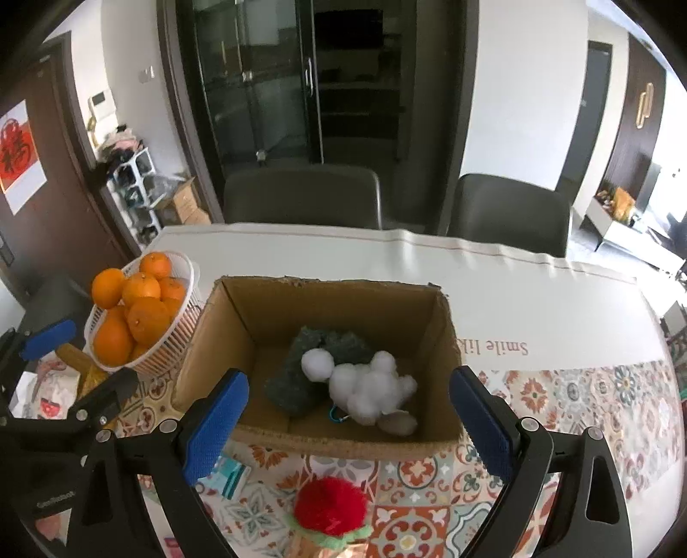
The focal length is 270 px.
Q: After a pan to centre the box at <175, 210> that goes twice as far as needed, on which side of centre does the box at <175, 210> end up, right or left? Return JSON.
A: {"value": "right"}
Q: A snug case is made for the box at <175, 210> and another for the white plush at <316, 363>. Which case should the gripper reach for to store the white plush, the smaller box or the bigger box? Return JSON.
A: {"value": "the smaller box"}
Q: Splitting the image down the middle and listing items per half, on which half's list, left or right, does the box at <175, 210> appear? Return JSON.
A: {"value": "left"}
Q: When grasped by the same hand, would the white plush stick out further from the fingers than the box at <175, 210>? Return JSON.
A: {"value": "no"}
